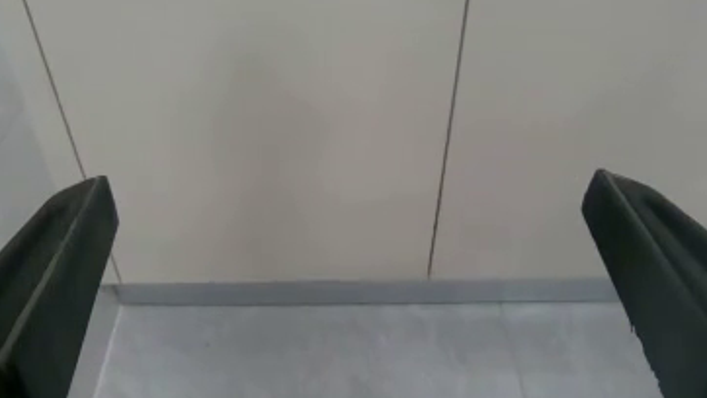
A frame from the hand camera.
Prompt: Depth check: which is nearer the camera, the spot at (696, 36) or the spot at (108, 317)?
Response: spot at (696, 36)

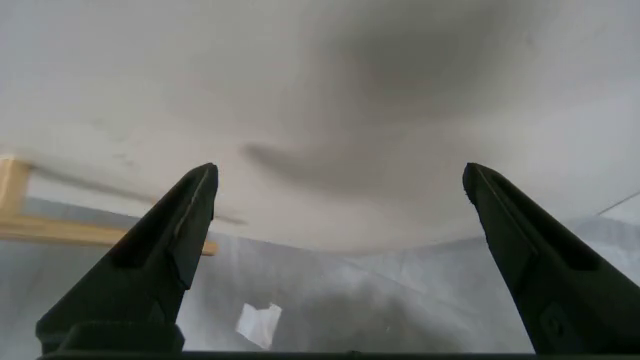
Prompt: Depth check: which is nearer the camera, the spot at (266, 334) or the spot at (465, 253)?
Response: spot at (465, 253)

